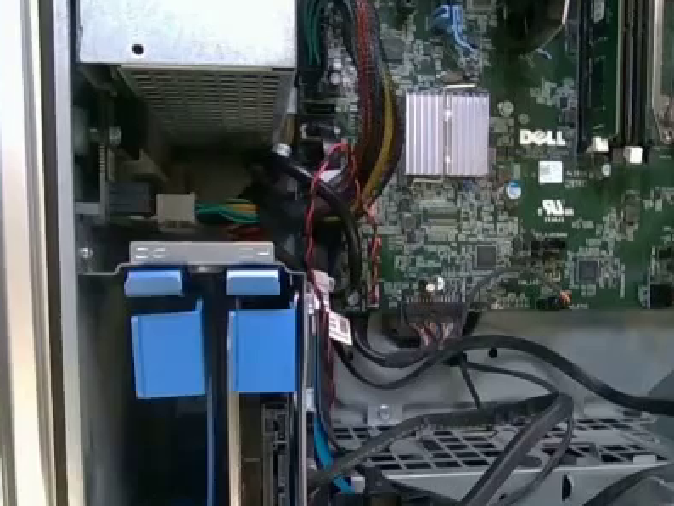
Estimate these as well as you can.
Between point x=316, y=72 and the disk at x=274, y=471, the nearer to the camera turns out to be the disk at x=274, y=471.
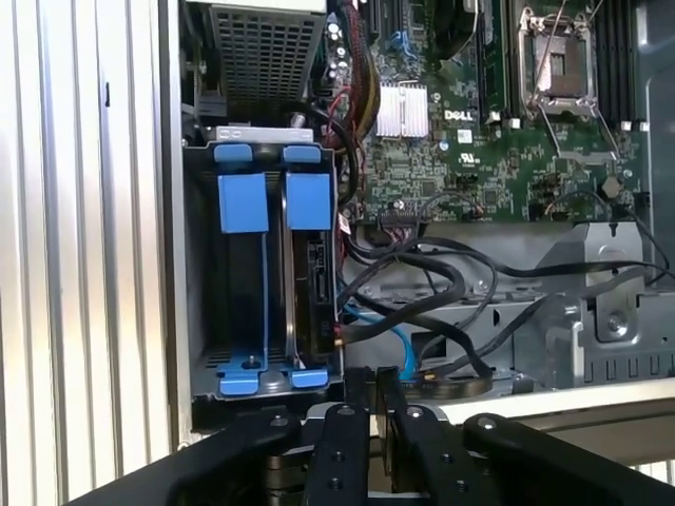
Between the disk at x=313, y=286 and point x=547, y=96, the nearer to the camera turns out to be the disk at x=313, y=286.
